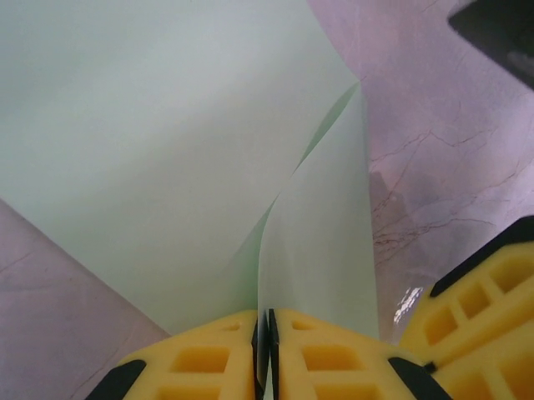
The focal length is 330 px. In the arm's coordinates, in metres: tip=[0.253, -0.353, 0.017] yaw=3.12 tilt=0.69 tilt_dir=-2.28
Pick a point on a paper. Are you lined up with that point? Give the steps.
Paper: at (160, 120)
Where the gripper would land if lowered vertically: (262, 323)
Gap right in the picture: about -0.029 m
Gap up in the picture: about 0.055 m
Picture right, in the arm's axes = (cos(yaw), sin(yaw)) = (cos(3.12), sin(3.12)) = (-1.000, 0.022)
Picture up, in the arm's axes = (-sin(yaw), cos(yaw)) = (-0.022, -1.000)
Move = gap right * picture right + gap up * picture up = -0.029 * (-1.000, 0.022) + 0.055 * (-0.022, -1.000) = (0.028, -0.056) m
Target = tip + move = (0.253, -0.353) + (0.028, -0.056) = (0.281, -0.409) m
Distance to move = sqrt(0.028^2 + (-0.056)^2) = 0.063 m
Lined up (within 0.02 m)? 0.063 >= 0.02, so no
